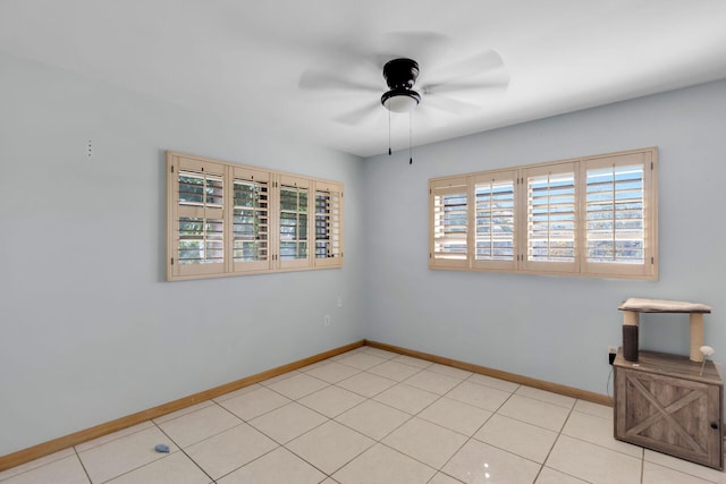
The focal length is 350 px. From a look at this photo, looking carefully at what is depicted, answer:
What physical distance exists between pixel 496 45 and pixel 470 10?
38 cm

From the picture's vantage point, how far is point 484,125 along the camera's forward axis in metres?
3.32

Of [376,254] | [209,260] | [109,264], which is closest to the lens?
[109,264]

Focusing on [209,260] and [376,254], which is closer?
[209,260]

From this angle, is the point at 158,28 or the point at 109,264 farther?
the point at 109,264

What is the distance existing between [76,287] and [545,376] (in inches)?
149

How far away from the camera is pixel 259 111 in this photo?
3.01 metres

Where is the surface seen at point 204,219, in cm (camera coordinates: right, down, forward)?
(-133, -19, 295)

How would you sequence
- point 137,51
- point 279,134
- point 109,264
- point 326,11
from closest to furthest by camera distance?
point 326,11
point 137,51
point 109,264
point 279,134

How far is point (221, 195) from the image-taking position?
3080 millimetres

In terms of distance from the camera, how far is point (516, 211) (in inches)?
130

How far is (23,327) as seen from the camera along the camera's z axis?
7.13 feet

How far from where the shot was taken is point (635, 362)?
93.6 inches

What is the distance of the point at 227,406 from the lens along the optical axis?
2.90 m

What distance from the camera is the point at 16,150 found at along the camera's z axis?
2150mm

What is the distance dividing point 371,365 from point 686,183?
3.18 meters

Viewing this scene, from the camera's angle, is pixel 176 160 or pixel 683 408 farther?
pixel 176 160

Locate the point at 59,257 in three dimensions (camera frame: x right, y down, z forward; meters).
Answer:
(-2.00, 0.10, 2.30)

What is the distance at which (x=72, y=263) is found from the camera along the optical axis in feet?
7.72

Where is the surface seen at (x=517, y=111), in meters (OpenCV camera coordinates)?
(1.32, -1.11, 2.98)

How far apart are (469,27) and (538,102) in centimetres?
127

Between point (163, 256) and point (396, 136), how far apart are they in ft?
8.06

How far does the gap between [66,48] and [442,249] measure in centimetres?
338
